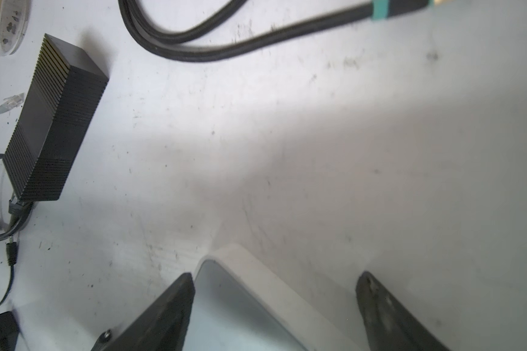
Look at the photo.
For the TCP to aim directly at the black ribbed power brick, the required in-plane correction is 17.4 centimetres left and 7.0 centimetres up.
Projected onto the approach axis, the distance from the fingertips to the black ribbed power brick comes to 12.6 centimetres.
